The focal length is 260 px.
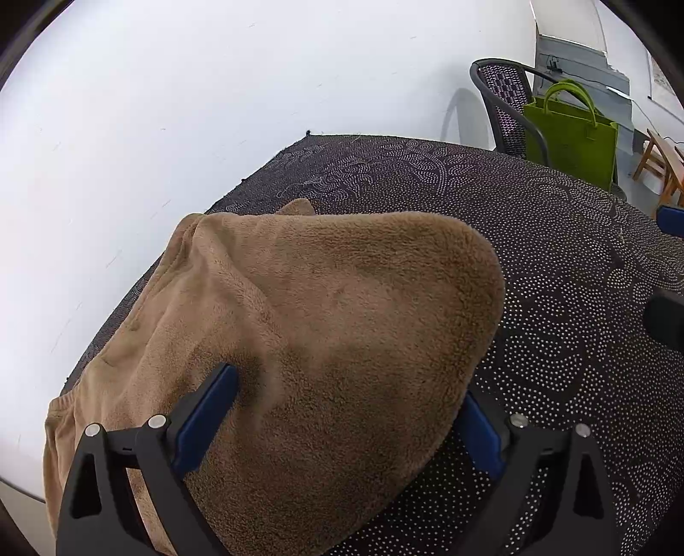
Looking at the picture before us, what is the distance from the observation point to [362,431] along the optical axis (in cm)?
8.8

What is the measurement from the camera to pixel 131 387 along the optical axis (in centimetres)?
12.1

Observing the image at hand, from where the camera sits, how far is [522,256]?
0.483 ft

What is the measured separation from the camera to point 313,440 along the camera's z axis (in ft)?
0.29

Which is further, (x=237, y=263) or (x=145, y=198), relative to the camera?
(x=145, y=198)

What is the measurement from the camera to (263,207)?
0.31 m

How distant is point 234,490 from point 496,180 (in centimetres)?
29.4

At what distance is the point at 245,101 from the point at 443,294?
45.9 cm

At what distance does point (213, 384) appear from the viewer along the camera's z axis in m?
0.09

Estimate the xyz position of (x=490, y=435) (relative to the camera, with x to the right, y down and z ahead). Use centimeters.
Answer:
(4.6, 4.4, 6.2)

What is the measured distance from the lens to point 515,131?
60.5 centimetres

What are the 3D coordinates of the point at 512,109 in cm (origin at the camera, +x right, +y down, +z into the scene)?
(41.0, -42.6, 40.5)

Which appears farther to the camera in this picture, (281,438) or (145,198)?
(145,198)

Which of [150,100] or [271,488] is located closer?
[271,488]

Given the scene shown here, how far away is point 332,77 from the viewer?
41.5 centimetres

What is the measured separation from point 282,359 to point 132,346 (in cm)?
17.6

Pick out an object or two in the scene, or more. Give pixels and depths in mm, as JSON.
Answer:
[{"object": "dark dotted tablecloth", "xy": [556, 265], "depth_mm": 132}, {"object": "brown fluffy towel", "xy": [325, 308], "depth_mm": 121}]

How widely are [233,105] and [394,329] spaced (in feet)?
1.48
